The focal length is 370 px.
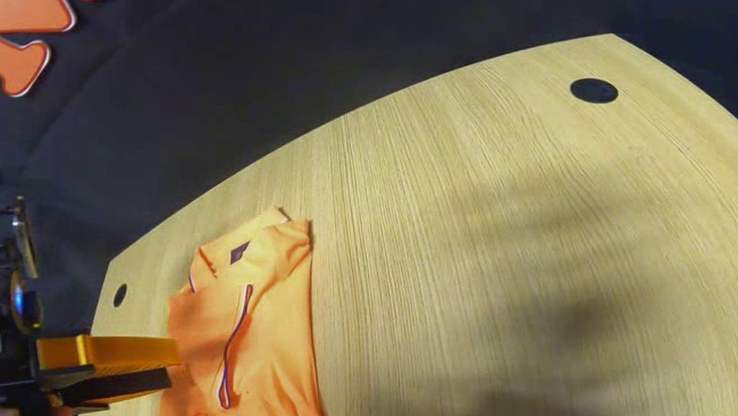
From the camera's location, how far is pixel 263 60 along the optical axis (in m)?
0.41

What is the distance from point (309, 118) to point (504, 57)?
0.30 m

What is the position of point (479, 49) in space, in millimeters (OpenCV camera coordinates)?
(149, -251, 439)

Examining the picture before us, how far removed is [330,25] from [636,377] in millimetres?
473

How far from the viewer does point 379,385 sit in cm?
24.4

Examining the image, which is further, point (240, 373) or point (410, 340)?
point (240, 373)

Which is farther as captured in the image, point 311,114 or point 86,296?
point 86,296

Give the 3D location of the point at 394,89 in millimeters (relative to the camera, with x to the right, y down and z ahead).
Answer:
(37, -192, 490)

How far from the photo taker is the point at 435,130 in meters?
0.42

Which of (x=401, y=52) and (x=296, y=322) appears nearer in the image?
(x=296, y=322)

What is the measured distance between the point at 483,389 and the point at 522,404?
0.102 ft

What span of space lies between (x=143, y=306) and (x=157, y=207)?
221 mm

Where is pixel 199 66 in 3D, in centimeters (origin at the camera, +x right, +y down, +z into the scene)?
(-20.4, -21.6, 39.8)

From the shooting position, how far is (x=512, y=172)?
0.33 metres

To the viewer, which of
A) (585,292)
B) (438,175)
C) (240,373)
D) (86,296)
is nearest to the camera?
(585,292)

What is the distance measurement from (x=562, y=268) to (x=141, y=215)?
0.71 meters

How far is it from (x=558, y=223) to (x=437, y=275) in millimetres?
112

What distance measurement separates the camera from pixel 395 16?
1.253 ft

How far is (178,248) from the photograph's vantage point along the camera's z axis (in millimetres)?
545

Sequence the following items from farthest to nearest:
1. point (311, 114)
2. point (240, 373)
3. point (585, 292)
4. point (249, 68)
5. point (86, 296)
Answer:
point (86, 296), point (311, 114), point (249, 68), point (240, 373), point (585, 292)

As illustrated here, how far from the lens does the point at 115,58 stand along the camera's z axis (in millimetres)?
344

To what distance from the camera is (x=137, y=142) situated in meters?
0.48

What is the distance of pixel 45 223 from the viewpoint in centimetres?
53.5
